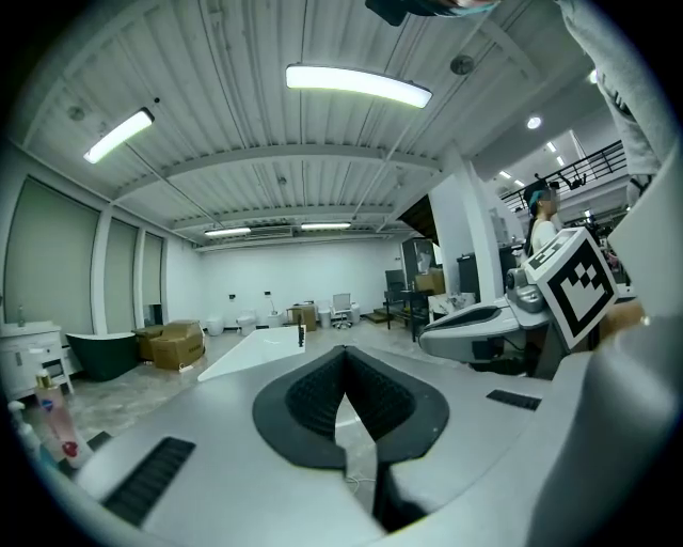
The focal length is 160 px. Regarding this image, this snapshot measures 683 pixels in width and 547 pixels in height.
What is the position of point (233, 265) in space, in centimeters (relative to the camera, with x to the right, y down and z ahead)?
(-344.9, -13.7, 454.8)

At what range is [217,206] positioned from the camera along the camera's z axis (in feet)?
9.34

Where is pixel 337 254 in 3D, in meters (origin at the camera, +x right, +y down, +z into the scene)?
(-0.156, -0.486, 5.190)

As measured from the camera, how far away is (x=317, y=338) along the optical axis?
3.46m

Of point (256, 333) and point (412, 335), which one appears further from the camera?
point (412, 335)

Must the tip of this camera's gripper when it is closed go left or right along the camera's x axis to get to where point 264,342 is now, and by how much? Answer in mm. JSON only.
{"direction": "left", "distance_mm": 957}

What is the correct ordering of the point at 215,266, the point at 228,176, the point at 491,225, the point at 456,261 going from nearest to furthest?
1. the point at 491,225
2. the point at 228,176
3. the point at 456,261
4. the point at 215,266

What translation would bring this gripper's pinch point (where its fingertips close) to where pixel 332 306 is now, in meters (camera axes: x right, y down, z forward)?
(-0.294, 0.968, 4.375)

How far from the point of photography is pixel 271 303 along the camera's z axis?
183.76 inches

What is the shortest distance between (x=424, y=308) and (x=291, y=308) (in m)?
3.10

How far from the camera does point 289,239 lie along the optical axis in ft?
15.08

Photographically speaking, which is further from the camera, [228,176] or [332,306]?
[332,306]

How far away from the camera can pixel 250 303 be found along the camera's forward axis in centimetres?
454.6

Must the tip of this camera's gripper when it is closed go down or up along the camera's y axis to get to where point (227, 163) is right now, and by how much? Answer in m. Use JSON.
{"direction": "up", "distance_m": 1.436}

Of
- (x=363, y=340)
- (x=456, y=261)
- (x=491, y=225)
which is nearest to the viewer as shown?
(x=491, y=225)

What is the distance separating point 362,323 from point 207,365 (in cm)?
365.7

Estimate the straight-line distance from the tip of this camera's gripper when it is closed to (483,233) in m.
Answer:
2.50

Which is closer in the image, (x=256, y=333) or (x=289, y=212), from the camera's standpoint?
(x=256, y=333)

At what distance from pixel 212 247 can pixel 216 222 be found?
59.25 inches

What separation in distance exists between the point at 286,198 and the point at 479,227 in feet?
11.20

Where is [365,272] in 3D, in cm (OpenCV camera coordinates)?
(75.7, 10.3, 530.4)

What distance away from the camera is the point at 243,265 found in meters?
4.61

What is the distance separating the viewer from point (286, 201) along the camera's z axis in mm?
3215

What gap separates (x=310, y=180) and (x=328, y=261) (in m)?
2.82

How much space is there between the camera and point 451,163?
1966 mm

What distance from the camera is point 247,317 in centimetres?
410.3

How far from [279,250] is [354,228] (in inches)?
99.09
